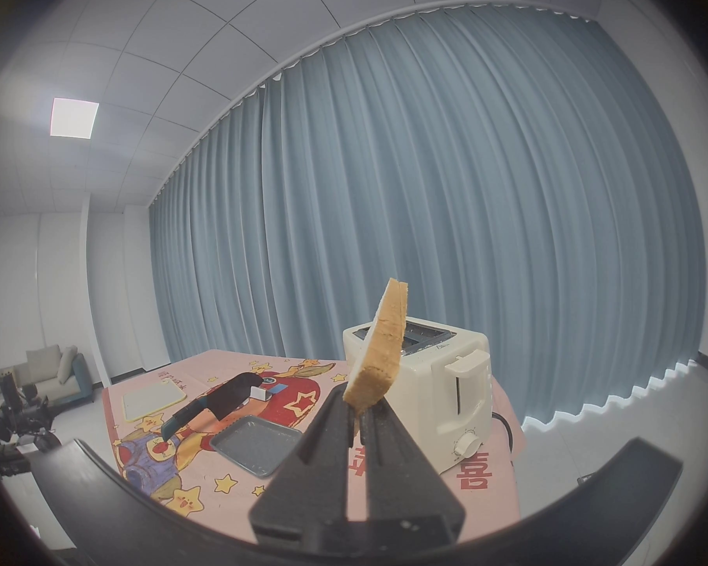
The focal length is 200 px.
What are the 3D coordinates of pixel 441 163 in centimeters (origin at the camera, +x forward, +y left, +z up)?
(84.4, -42.1, 57.7)

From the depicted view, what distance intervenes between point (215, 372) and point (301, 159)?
125.1 cm

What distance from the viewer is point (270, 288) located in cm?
133.1

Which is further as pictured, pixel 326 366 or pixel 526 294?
pixel 526 294

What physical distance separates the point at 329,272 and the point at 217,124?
217.2 centimetres

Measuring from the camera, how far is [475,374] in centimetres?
15.9

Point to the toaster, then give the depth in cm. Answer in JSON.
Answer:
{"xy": [429, 381], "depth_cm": 16.7}

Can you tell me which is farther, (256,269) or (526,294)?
(256,269)

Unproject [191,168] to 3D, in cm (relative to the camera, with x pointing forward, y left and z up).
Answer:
(180.8, 193.2, 135.1)

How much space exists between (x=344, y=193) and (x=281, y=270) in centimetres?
62.6

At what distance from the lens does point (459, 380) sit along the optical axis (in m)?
0.176

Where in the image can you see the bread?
(377,349)

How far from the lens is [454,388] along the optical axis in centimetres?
17.3

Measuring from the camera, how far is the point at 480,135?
0.731 metres

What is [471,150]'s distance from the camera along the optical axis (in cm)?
76.6

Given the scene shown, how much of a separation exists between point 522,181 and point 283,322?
5.084 feet

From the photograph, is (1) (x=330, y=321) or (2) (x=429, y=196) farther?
(1) (x=330, y=321)

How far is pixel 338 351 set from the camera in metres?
1.202

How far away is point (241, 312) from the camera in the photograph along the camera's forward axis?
152.9 centimetres
